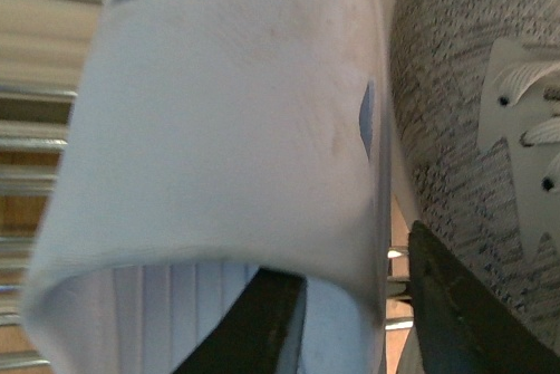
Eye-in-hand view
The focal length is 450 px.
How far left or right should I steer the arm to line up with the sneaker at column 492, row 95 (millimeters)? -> Maybe 42mm to the right.
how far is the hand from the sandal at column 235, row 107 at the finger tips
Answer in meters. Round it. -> Around 0.04m to the sandal at column 235, row 107.
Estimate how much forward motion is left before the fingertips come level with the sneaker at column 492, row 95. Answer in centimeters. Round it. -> Close to 5cm.
